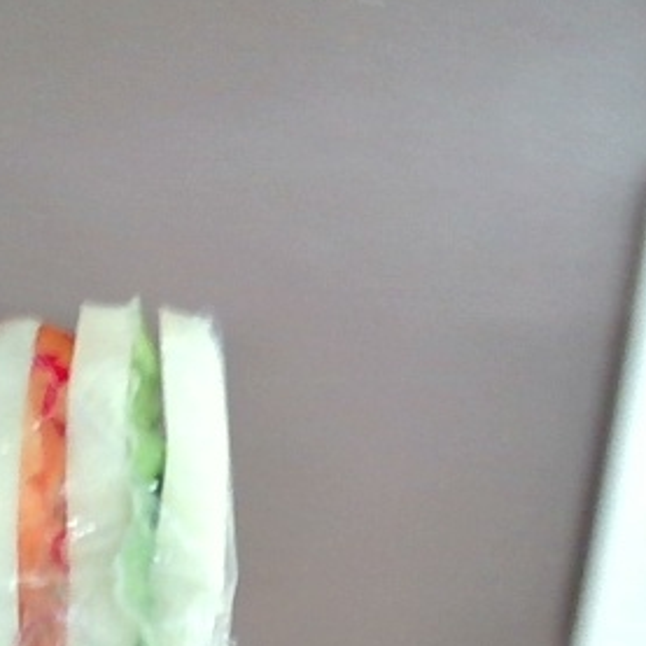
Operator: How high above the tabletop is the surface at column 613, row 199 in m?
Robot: 0.000 m
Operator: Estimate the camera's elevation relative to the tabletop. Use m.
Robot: 0.410 m
